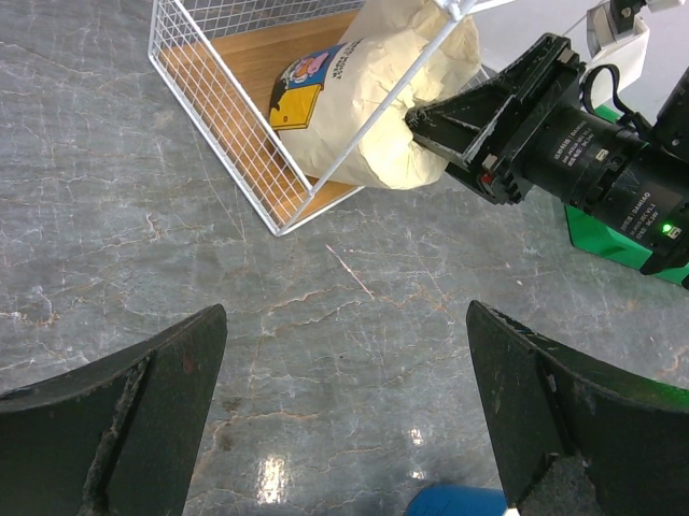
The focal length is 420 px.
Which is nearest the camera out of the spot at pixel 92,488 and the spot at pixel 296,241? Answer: the spot at pixel 92,488
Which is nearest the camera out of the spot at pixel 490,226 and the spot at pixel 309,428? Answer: the spot at pixel 309,428
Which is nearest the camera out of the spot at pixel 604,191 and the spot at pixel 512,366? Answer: the spot at pixel 512,366
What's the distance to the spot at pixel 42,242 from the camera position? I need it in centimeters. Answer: approximately 28.4 centimetres
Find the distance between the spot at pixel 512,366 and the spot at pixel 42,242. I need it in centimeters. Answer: approximately 31.2 centimetres
